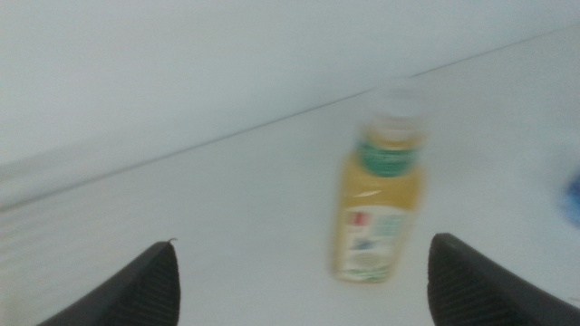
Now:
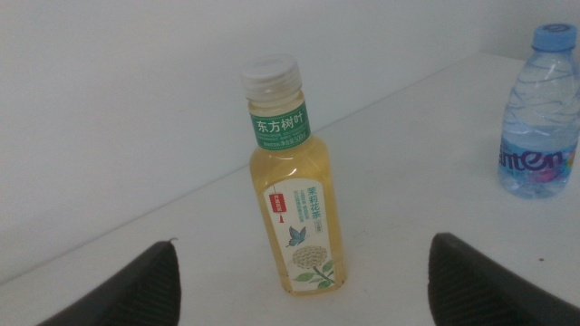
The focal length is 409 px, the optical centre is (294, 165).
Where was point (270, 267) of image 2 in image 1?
[319, 238]
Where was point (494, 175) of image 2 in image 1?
[557, 194]
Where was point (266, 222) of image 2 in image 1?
[339, 226]
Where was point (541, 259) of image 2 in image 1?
[578, 302]
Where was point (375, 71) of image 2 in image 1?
[464, 31]
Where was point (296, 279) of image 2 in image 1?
[348, 271]
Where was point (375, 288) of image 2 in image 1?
[417, 290]
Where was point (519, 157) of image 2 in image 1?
out of view
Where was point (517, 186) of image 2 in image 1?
[579, 220]
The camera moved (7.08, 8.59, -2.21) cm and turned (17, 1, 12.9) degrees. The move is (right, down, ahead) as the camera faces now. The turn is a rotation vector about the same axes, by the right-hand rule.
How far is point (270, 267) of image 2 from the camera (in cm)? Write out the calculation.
Same point in image 1: (319, 238)
Lens distortion: small
Without the rotation = (319, 238) rotated by (-17, -1, -12.9) degrees = (346, 365)
Disparity in y = 365 - 267 = 98 px
Pixels from centre = 365 - 165 = 200 px
Depth = (focal length * move down - pixels from centre * move ahead) / disparity = (409 * 8.59 - 200 * (-2.21)) / 98 = (3513.31 - (-442)) / 98 = 3955.31 / 98 = 40.4 cm
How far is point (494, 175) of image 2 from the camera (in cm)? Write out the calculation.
Same point in image 1: (557, 194)
Lens distortion: small
Without the rotation = (557, 194) rotated by (-17, -1, -12.9) degrees = (572, 257)
Disparity in y = 257 - 175 = 82 px
Pixels from centre = 257 - 165 = 92 px
Depth = (focal length * move down - pixels from centre * move ahead) / disparity = (409 * 8.59 - 92 * (-2.21)) / 82 = (3513.31 - (-203.32)) / 82 = 3716.63 / 82 = 45.3 cm
